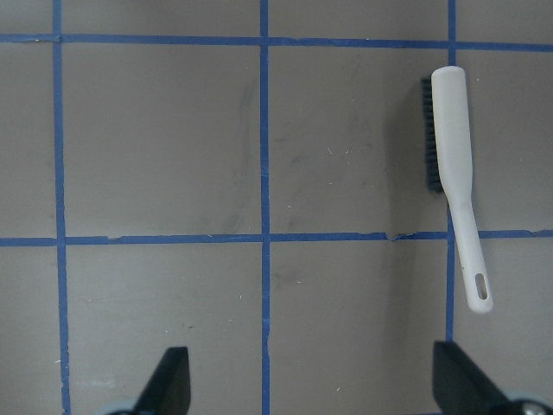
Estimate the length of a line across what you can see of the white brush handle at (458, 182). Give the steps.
Real size ~ 27.4 cm
Edges: (445, 67), (474, 311)
Apparent size = sqrt((474 - 445)**2 + (311 - 67)**2) = 246 px
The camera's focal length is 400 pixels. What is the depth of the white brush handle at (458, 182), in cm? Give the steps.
Depth = focal length * real size / apparent size = 400 * 27.4 / 246 = 44.6 cm
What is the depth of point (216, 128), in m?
0.48
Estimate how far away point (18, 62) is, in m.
0.46
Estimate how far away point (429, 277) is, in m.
0.51
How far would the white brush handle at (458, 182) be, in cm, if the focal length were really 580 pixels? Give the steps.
Depth = focal length * real size / apparent size = 580 * 27.4 / 246 = 64.6 cm
